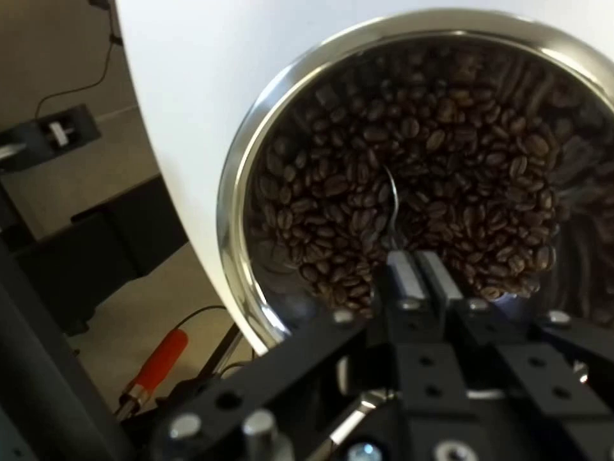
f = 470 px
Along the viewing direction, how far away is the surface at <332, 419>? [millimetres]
116
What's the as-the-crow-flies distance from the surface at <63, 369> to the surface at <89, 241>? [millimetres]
186
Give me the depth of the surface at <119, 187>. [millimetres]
1310
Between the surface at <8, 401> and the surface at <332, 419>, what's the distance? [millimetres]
248
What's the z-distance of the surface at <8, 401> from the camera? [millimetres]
279
